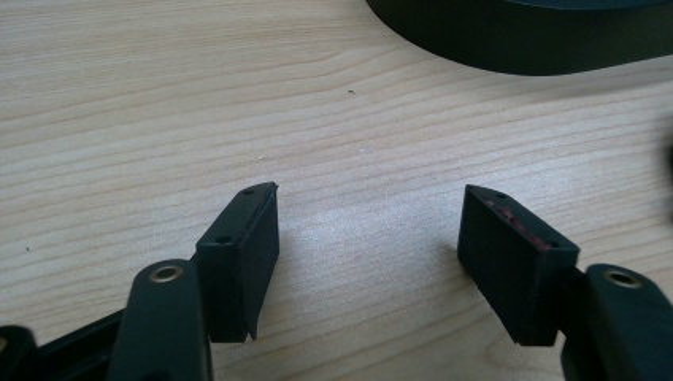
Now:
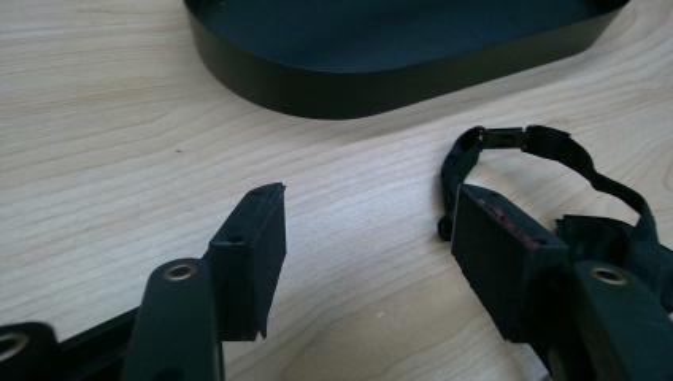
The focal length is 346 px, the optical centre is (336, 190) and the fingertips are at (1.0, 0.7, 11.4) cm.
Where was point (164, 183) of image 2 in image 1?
[337, 122]
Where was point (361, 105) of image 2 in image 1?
[553, 61]
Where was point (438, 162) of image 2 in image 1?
[662, 133]
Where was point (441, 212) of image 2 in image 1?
[670, 192]
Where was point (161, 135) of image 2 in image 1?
[332, 74]
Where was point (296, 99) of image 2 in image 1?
[475, 49]
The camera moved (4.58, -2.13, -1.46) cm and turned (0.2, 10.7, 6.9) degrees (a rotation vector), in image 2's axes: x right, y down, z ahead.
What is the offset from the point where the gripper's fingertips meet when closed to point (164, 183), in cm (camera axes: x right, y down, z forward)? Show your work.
In image 1: (337, 122)
Lens distortion: small
With the camera's turn undone = (337, 122) rotated by (-0.2, -10.7, -6.9) degrees = (263, 126)
Shift in x = 263 - 164 = 99 px
Pixels from centre = 263 - 336 = -73 px
Depth = (focal length * move right - pixels from centre * move ahead) / shift = (346 * 4.58 - (-73) * (-1.46)) / 99 = (1584.68 - 106.58) / 99 = 1478.1 / 99 = 14.9 cm
Right of the camera = (x - centre x) * depth / focal length = (164 - 336) * 14.9 / 346 = -7.4 cm
Down from the camera = (y - centre y) * depth / focal length = (183 - 190) * 14.9 / 346 = -0.3 cm
From the fingertips = (right, down, depth) - fingertips = (-7.4, -0.3, 14.9) - (1.0, 0.7, 11.4) = (-8.4, -1.0, 3.5) cm
Would the fingertips close on that exact spot? no
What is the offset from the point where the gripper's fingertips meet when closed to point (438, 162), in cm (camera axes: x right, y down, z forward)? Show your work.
In image 1: (662, 133)
Lens distortion: small
With the camera's turn undone = (662, 133) rotated by (-0.2, -10.7, -6.9) degrees = (550, 112)
Shift in x = 550 - 438 = 112 px
Pixels from centre = 550 - 336 = 214 px
Depth = (focal length * move right - pixels from centre * move ahead) / shift = (346 * 4.58 - 214 * (-1.46)) / 112 = (1584.68 - (-312.44)) / 112 = 1897.12 / 112 = 16.9 cm
Right of the camera = (x - centre x) * depth / focal length = (438 - 336) * 16.9 / 346 = 5.0 cm
Down from the camera = (y - centre y) * depth / focal length = (162 - 190) * 16.9 / 346 = -1.4 cm
From the fingertips = (right, down, depth) - fingertips = (5.0, -1.4, 16.9) - (1.0, 0.7, 11.4) = (4.0, -2.1, 5.5) cm
Would the fingertips close on that exact spot? no
